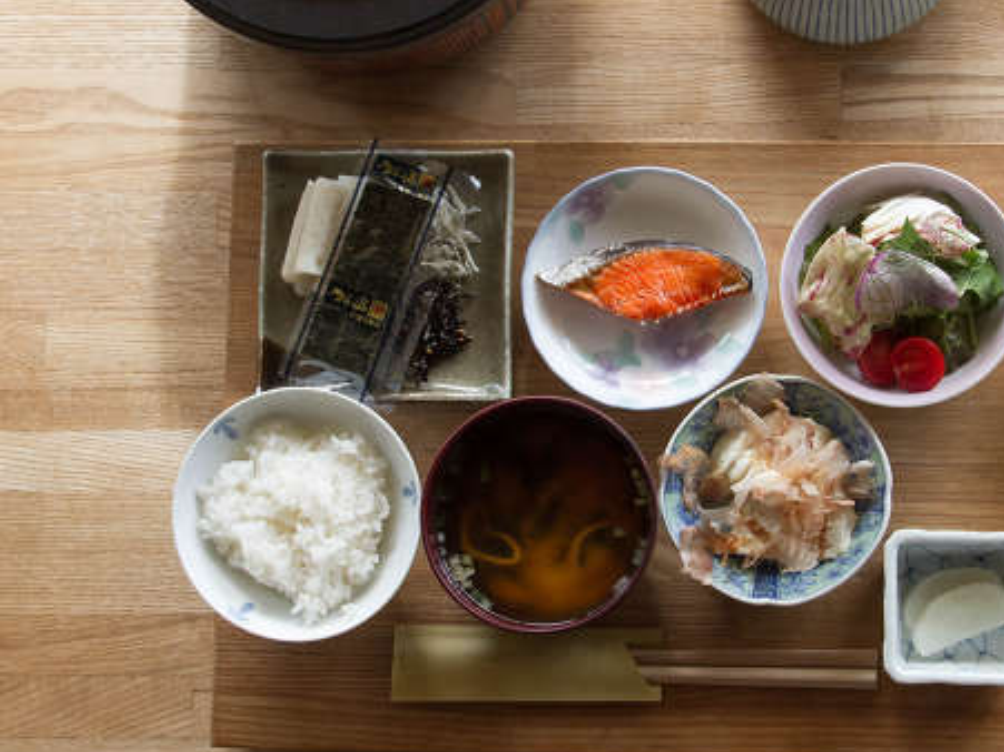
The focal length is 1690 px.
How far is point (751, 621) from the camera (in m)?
0.845
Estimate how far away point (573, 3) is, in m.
0.907
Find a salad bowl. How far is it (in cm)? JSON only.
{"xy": [851, 210], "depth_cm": 83.7}
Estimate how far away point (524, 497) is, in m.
0.826
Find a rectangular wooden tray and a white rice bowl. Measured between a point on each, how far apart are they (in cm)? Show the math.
Rectangular wooden tray: at (686, 724), depth ≈ 83.8 cm
White rice bowl: at (297, 515), depth ≈ 80.6 cm
Gap across the image ≈ 21.5 cm
Depth gap = 83.8 - 80.6 = 3.2 cm
Distance = √(gap across the image² + depth gap²) = √(21.5² + 3.2²) = 21.7 cm
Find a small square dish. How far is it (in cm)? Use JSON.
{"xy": [479, 288], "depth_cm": 85.0}
